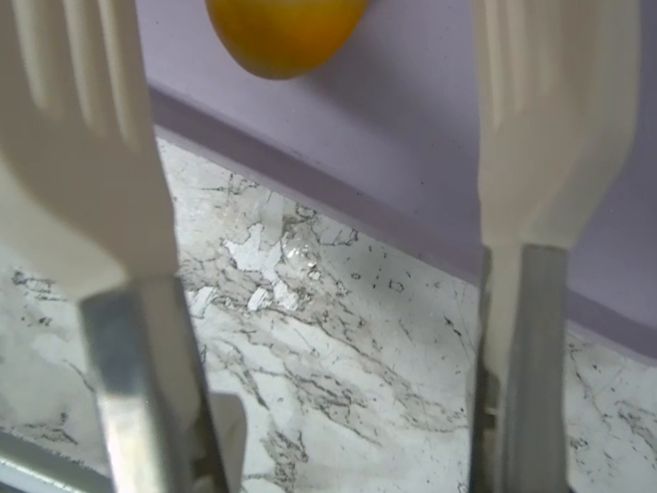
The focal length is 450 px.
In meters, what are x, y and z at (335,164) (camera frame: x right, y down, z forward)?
(0.003, -0.024, 0.134)

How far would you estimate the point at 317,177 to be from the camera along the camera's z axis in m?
0.133

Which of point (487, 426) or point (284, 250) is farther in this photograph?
point (284, 250)

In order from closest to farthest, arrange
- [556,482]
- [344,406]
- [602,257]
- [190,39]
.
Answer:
[556,482], [190,39], [602,257], [344,406]

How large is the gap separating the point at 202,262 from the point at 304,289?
0.110 feet

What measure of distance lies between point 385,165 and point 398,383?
0.076m

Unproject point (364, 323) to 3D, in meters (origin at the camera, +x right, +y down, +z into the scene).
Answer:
(0.013, 0.024, 0.159)

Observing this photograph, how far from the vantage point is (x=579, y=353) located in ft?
0.537

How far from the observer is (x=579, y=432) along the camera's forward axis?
0.176 m

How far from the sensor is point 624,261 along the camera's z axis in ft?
0.480

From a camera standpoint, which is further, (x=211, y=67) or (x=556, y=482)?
(x=211, y=67)

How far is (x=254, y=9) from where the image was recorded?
0.098 meters

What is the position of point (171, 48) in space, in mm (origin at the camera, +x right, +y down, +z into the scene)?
(-43, -52, 124)

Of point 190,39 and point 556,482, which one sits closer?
point 556,482

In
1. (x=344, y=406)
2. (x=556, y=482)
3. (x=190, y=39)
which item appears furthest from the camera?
(x=344, y=406)

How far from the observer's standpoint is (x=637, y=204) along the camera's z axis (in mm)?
139

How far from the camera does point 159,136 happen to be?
12.3 cm

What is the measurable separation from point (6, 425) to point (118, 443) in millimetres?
141

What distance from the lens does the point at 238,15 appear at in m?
0.099

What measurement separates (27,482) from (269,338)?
10.1cm

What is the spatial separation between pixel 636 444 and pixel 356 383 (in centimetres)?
11.4

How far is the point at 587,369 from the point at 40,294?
0.189 meters

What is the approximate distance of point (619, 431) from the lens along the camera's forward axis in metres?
0.176
